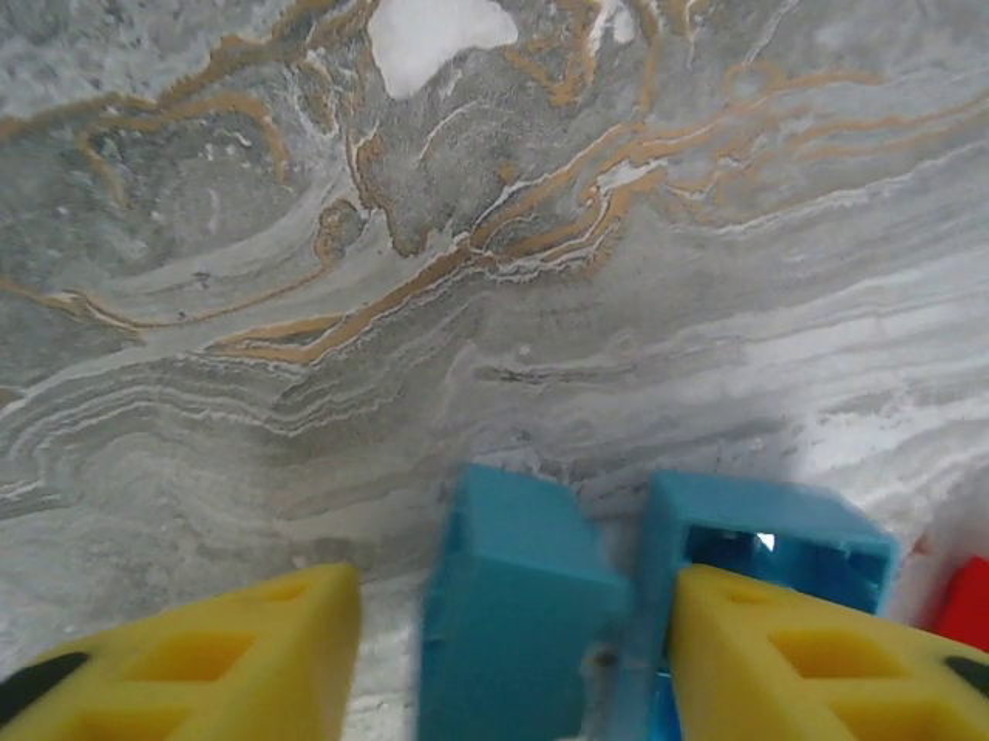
gripper aim correction toward the small boxy light-blue plastic lego at <518, 579> (cm) = right: 0.1, up: 1.6
